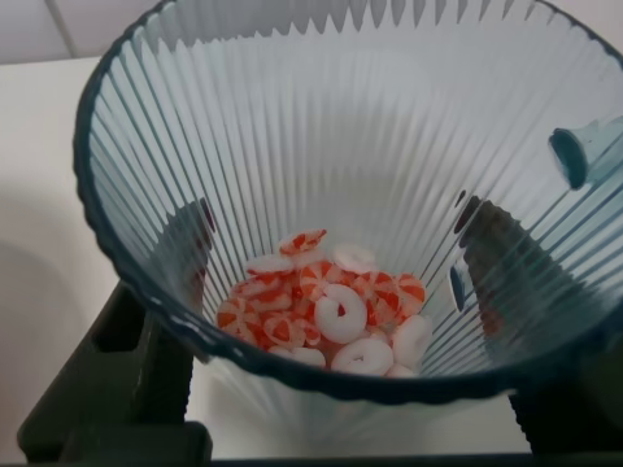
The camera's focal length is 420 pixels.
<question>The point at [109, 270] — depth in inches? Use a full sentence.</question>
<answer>The z-distance from the camera to the point at [109, 270] is 7 inches.</answer>
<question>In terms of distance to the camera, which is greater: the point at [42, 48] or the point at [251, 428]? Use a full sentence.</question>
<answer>Comparing the point at [42, 48] with the point at [251, 428], the object at greater depth is the point at [42, 48].</answer>
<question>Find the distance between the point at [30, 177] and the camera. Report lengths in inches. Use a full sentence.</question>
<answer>As far as I can tell, the point at [30, 177] is 8 inches from the camera.</answer>
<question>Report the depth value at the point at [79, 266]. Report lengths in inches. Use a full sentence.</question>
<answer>Along the camera's viewing axis, the point at [79, 266] is 7 inches out.</answer>
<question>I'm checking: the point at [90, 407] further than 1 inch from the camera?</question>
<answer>Yes</answer>
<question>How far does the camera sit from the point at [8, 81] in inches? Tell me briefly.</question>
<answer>The depth of the point at [8, 81] is 9 inches.</answer>
